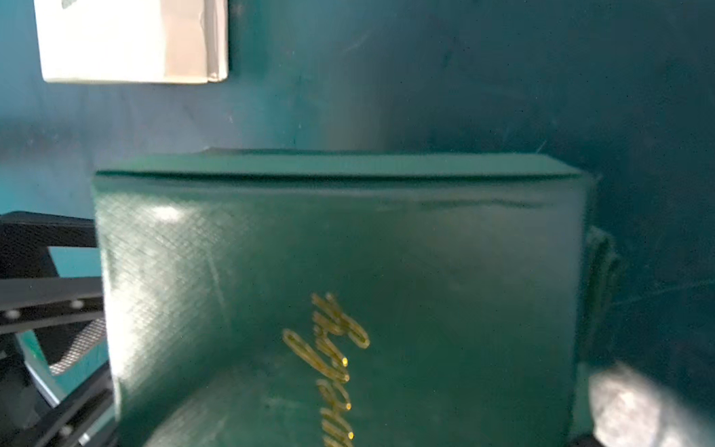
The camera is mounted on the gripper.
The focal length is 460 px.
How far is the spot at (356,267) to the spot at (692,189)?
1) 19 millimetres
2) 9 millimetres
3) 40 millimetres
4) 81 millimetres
4
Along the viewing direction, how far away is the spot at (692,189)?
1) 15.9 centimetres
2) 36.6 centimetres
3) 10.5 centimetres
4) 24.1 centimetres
3
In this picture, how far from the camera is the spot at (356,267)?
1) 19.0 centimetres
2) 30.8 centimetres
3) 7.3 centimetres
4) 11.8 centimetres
3
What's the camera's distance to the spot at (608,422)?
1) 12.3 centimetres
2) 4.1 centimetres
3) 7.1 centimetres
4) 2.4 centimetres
1
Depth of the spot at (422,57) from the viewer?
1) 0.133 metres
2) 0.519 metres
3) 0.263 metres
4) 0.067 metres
1
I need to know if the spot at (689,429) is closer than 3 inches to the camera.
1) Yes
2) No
2
